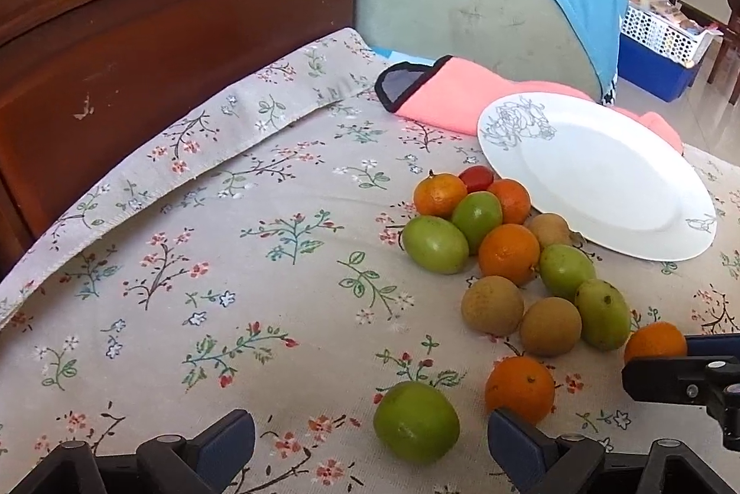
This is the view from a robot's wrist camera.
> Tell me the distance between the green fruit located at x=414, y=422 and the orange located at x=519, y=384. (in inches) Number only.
1.8
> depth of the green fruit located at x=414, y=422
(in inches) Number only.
6.1
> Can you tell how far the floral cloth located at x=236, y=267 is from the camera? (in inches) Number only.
9.1
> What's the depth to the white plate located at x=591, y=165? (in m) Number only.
0.305
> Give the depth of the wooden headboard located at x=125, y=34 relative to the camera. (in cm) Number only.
20.4
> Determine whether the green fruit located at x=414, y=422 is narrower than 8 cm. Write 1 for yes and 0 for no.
1
